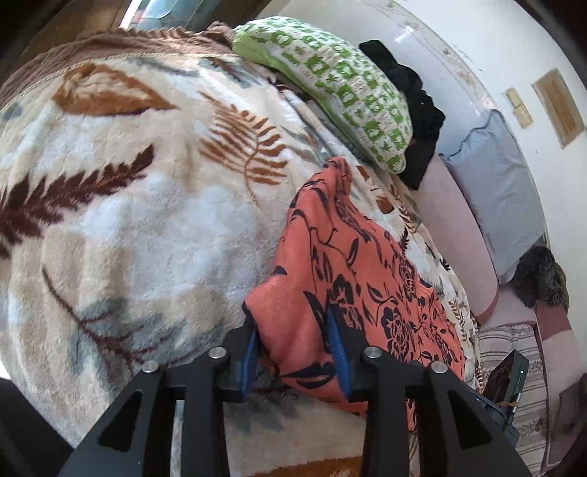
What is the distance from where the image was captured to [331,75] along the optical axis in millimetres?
351

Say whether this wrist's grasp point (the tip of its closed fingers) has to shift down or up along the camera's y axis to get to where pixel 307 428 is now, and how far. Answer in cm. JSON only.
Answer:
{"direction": "down", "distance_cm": 9.0}

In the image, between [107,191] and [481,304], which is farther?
[481,304]

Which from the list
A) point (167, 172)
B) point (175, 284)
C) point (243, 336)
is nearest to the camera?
point (243, 336)

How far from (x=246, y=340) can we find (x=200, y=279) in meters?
0.056

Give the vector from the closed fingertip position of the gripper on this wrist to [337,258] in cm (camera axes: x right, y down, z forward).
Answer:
(3.5, -3.0, 4.3)

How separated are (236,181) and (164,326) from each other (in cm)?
12.9

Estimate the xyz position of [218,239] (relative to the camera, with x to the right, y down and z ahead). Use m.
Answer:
(-0.049, -0.009, 0.143)

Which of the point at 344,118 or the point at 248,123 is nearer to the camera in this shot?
the point at 248,123

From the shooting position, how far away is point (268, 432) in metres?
0.107

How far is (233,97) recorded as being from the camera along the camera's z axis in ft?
0.862

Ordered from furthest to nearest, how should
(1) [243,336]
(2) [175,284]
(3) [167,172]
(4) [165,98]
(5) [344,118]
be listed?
(5) [344,118]
(4) [165,98]
(3) [167,172]
(2) [175,284]
(1) [243,336]

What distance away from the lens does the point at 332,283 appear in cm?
15.7

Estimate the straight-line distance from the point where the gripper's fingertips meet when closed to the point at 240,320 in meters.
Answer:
0.033

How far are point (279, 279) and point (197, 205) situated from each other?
0.081 m

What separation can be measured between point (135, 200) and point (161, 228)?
2.6 cm

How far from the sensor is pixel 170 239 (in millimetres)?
122

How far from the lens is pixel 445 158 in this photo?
0.622 m

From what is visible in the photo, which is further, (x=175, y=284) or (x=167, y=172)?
(x=167, y=172)

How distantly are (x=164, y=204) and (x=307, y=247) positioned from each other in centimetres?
9.7

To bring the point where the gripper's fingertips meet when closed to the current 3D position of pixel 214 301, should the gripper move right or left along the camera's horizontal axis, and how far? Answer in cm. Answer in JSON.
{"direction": "left", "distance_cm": 4.6}

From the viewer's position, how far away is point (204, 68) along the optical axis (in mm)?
260

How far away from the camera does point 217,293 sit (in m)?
0.129

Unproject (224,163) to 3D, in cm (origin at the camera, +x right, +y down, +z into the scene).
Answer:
(-6.1, -7.9, 18.3)

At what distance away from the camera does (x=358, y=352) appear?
8.1 cm

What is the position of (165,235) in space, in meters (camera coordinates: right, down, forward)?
(-0.077, -0.011, 0.121)

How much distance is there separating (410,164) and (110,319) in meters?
0.676
